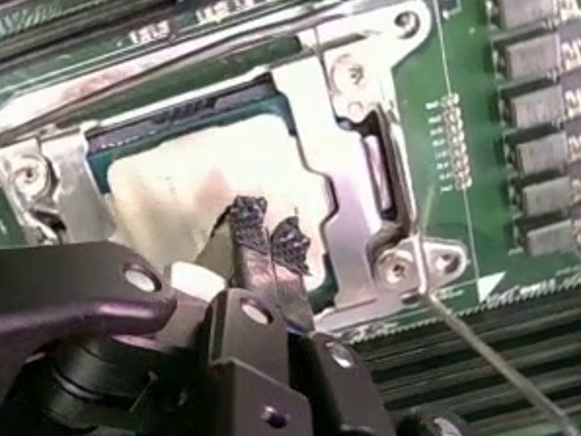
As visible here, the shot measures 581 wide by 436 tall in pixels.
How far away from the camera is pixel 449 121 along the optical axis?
171mm

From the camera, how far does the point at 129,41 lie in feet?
0.51

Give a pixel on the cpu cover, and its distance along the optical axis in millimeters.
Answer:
(349, 111), 165 millimeters

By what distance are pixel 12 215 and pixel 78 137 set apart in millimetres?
27

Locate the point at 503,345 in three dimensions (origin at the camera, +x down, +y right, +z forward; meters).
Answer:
(0.032, 0.052, 0.196)

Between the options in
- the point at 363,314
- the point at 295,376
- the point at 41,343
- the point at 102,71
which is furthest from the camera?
the point at 363,314

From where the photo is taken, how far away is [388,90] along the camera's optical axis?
0.16 meters

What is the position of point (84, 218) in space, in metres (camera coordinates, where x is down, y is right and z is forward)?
(0.000, -0.044, 0.164)

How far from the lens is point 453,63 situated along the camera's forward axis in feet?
0.55

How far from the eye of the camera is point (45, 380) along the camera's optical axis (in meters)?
0.10

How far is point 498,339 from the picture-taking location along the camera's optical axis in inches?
7.67

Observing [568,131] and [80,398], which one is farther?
[568,131]

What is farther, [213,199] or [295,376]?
[213,199]

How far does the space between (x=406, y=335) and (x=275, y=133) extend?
2.55 inches

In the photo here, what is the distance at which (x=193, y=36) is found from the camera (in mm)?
156

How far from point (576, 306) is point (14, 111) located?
0.14 m

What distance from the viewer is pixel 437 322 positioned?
0.19 metres

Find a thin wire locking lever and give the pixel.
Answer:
(523, 382)

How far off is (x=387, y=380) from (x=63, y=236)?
8.8 cm
